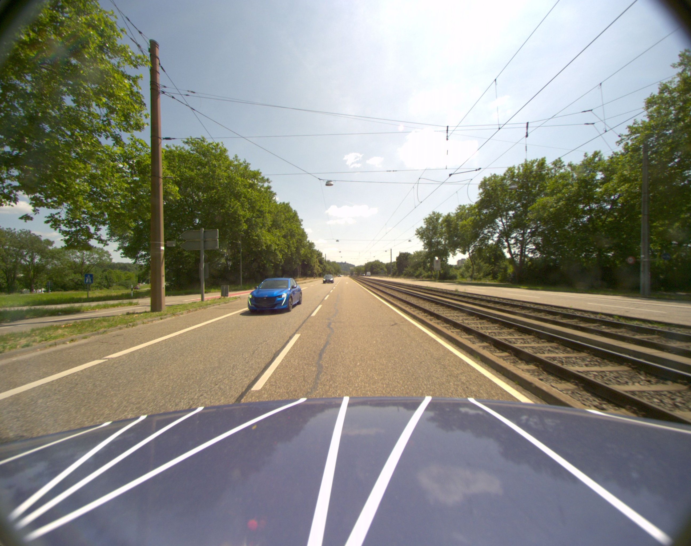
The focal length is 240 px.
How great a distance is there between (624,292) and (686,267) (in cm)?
572

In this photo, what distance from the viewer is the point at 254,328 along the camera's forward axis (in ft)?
25.7

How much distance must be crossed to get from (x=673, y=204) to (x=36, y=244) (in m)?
110

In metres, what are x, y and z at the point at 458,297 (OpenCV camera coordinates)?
(7.70, 1.53, 16.71)

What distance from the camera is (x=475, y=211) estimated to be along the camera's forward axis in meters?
40.5

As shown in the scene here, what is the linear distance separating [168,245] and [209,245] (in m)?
3.51

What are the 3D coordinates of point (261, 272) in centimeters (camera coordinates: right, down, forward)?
(-1658, -62, 4738)

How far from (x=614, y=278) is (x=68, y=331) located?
1653 inches

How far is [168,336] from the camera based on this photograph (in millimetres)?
7136

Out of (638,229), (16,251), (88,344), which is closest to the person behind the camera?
(88,344)

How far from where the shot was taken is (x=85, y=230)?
12.0m

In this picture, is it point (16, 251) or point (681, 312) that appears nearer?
point (681, 312)

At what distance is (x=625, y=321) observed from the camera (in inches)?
297

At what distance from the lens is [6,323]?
8.71 metres

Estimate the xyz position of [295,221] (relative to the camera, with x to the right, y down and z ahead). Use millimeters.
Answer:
(-11229, -11898, 53003)

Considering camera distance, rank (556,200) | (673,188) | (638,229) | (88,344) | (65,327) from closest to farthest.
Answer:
(88,344) < (65,327) < (673,188) < (638,229) < (556,200)

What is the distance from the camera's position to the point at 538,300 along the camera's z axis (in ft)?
48.6

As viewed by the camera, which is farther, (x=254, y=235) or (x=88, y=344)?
(x=254, y=235)

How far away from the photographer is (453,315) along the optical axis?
1017 centimetres

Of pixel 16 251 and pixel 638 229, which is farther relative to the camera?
pixel 16 251

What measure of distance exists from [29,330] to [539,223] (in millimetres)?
43413

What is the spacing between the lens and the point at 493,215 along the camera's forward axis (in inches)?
1440

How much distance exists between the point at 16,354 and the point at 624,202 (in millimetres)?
40447
